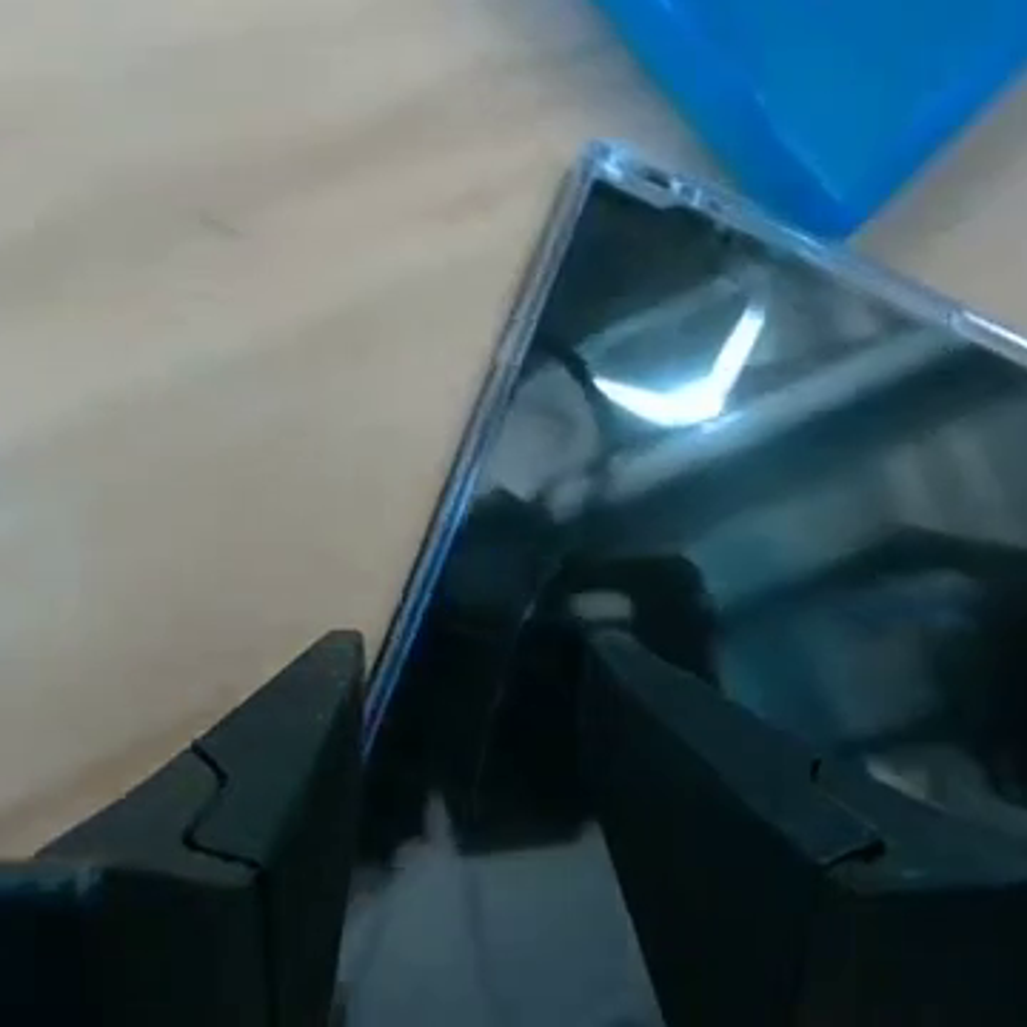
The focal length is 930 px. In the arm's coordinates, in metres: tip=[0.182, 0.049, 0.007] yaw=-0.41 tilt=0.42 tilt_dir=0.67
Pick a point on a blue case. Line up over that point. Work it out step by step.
Blue case: at (828, 87)
Where the gripper would land: (468, 670)
Offset right in the picture ≈ 0.043 m
Offset up in the picture ≈ 0.074 m
Picture right, in the arm's axes = (cos(yaw), sin(yaw)) = (cos(-0.41), sin(-0.41)) = (0.917, -0.399)
Picture up, in the arm's axes = (-sin(yaw), cos(yaw)) = (0.399, 0.917)
Move = offset right × picture right + offset up × picture up = 0.043 × (0.917, -0.399) + 0.074 × (0.399, 0.917) = (0.069, 0.051) m
New position = tip + move = (0.182, 0.049) + (0.069, 0.051) = (0.251, 0.100) m
Length of the move = √(0.069² + 0.051²) = 0.086 m
Lined up to begin with (within 0.02 m)? 0.086 ≥ 0.02, so no
